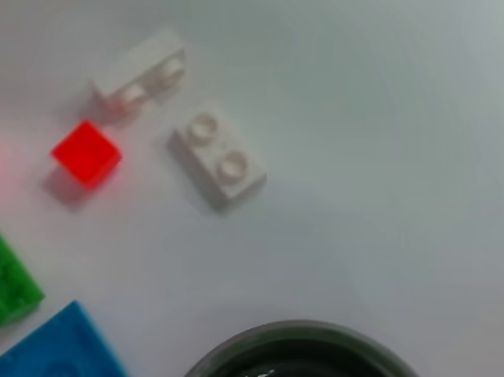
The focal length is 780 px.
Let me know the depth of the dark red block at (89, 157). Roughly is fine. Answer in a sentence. It's about 0.25m away.
